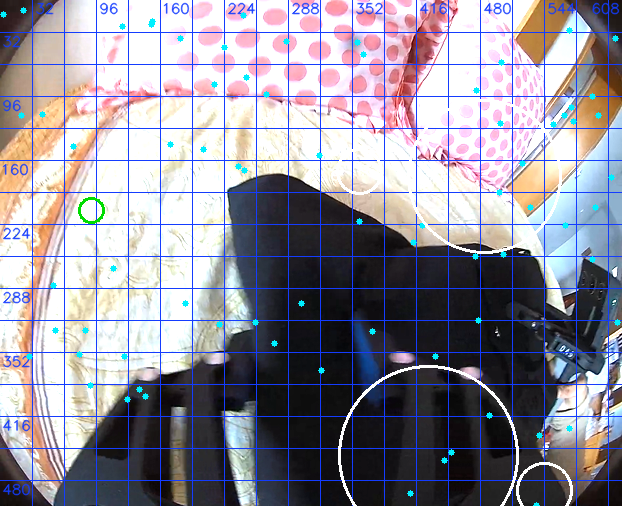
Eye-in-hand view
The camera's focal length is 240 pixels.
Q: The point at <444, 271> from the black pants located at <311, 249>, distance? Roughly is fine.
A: Estimated: 11 cm.
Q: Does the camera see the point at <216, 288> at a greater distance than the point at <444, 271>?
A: no
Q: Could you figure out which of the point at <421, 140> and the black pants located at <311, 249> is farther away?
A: I think the point at <421, 140>.
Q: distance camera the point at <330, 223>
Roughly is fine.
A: It's 13 cm away.
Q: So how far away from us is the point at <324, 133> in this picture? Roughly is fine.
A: Looks like 26 cm.
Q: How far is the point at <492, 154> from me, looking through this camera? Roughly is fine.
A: The point at <492, 154> sits about 36 cm away.
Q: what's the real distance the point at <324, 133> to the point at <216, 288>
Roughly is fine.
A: My estimate is 22 cm.
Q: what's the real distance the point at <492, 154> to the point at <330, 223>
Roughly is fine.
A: Close to 47 cm.
